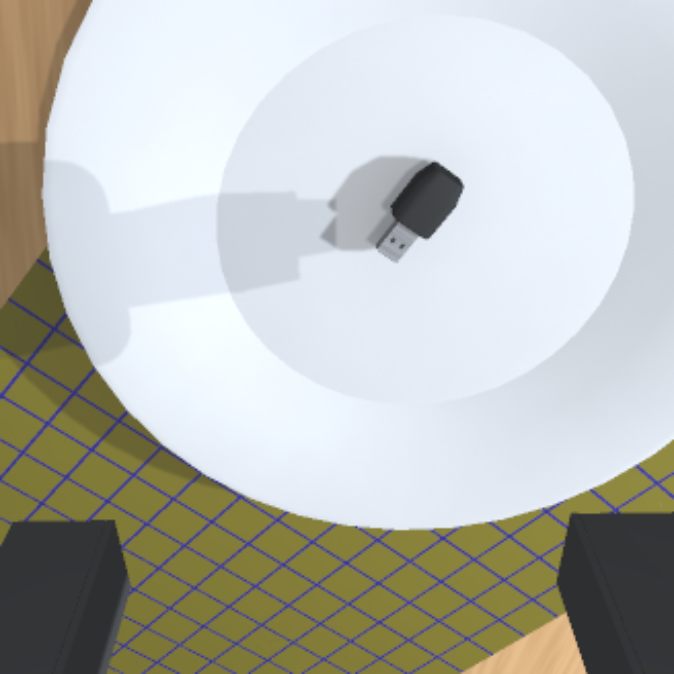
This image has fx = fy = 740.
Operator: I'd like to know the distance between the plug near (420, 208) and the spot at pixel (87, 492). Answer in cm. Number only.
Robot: 18.6
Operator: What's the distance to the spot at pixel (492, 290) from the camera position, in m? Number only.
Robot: 0.254
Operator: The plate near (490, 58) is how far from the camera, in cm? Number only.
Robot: 21.5
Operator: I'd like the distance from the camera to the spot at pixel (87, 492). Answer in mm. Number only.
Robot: 308
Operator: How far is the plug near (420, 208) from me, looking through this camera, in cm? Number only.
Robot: 22.6
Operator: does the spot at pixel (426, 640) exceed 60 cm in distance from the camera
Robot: no
